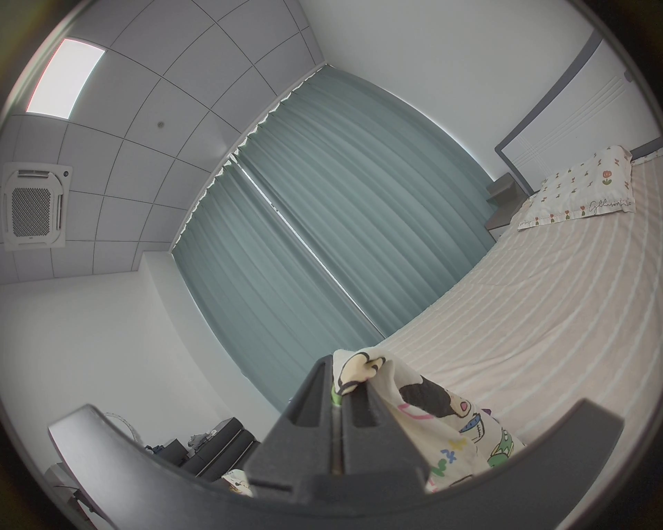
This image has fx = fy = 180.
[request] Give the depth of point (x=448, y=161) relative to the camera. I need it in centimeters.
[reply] The depth is 122.9 centimeters.
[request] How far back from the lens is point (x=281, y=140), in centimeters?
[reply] It's 158.7 centimeters away.
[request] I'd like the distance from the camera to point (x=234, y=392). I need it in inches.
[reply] Close to 63.3 inches.
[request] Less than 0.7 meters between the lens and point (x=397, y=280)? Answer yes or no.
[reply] No.
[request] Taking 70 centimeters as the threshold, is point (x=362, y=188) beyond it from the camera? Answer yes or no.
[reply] Yes.
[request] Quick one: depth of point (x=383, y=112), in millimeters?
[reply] That's 1313 millimeters.
